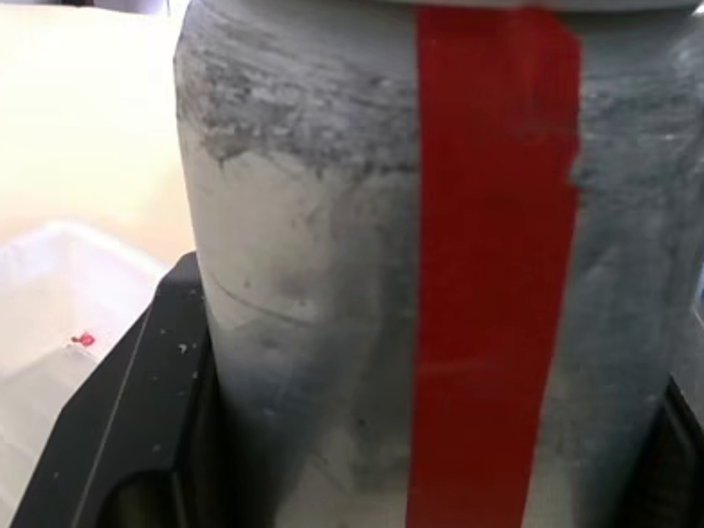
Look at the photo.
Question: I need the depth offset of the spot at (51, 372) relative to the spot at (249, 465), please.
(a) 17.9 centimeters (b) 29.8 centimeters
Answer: a

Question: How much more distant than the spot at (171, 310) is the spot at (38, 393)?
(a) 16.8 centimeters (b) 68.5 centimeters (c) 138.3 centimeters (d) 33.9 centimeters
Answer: a

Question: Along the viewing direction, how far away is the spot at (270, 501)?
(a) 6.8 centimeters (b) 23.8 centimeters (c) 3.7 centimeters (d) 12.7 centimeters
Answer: a

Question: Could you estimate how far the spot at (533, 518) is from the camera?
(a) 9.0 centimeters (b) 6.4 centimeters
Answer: b

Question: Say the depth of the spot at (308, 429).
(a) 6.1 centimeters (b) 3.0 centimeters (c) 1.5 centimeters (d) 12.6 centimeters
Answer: a

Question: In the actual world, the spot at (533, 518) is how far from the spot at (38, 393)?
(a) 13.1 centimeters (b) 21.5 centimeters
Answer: b

